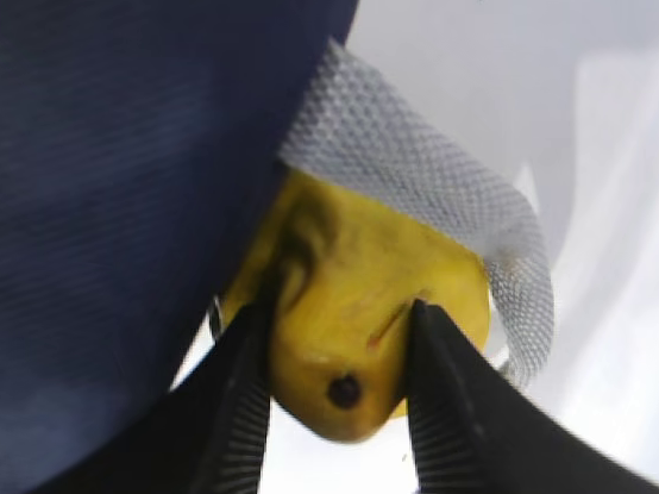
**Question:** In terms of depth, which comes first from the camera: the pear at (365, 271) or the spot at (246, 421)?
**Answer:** the spot at (246, 421)

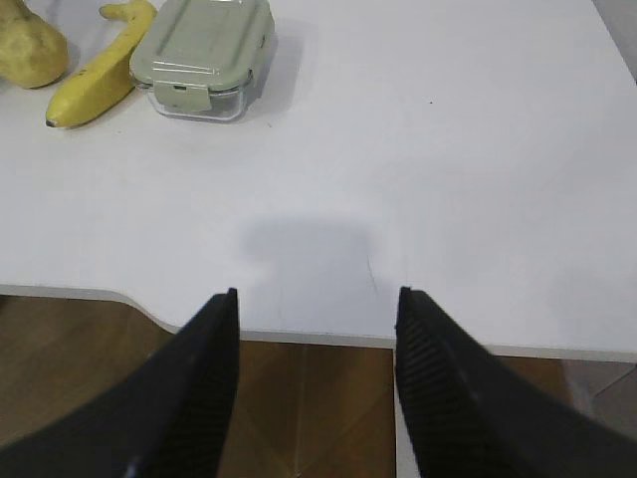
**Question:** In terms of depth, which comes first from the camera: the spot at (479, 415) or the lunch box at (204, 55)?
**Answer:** the spot at (479, 415)

